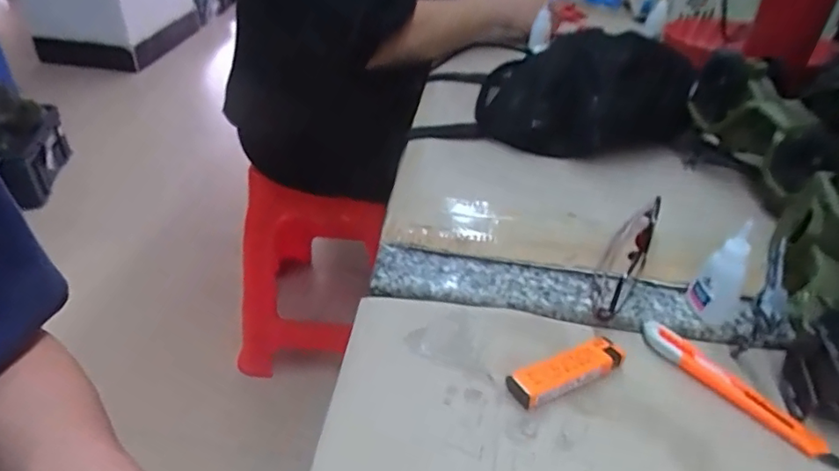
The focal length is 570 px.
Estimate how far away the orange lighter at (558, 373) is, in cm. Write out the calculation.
Edge pixels: (511, 394), (617, 347)
Physical span: about 7.4 cm
Apparent span = sqrt((617 - 511)^2 + (394 - 347)^2) = 116 px
Depth = focal length * physical span / apparent span = 570 * 7.4 / 116 = 36.4 cm
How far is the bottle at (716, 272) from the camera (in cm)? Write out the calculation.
Edge pixels: (753, 222), (694, 311)
Physical span: about 7.5 cm
Apparent span = sqrt((753 - 694)^2 + (311 - 222)^2) = 107 px
Depth = focal length * physical span / apparent span = 570 * 7.5 / 107 = 40.0 cm
